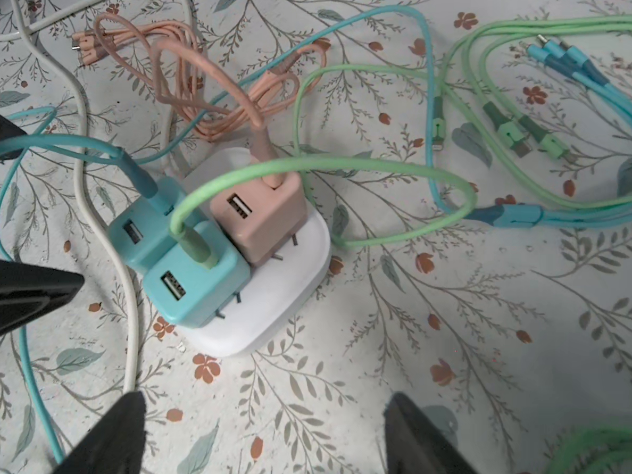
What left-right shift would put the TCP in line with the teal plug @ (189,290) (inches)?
Looks like 1.2 inches left.
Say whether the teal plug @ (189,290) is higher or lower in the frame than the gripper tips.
In the frame, the teal plug @ (189,290) appears higher than the gripper tips.
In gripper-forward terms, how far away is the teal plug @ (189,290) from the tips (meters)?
Approx. 0.058 meters.
